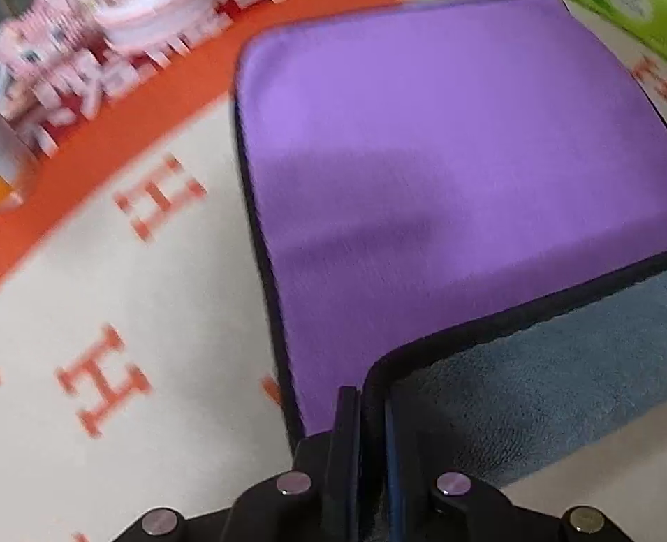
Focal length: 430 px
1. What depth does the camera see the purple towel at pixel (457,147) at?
about 224 millimeters
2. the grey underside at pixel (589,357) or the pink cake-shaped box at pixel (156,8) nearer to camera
the grey underside
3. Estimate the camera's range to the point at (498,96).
about 239 millimeters
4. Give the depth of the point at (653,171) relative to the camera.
about 213 millimeters
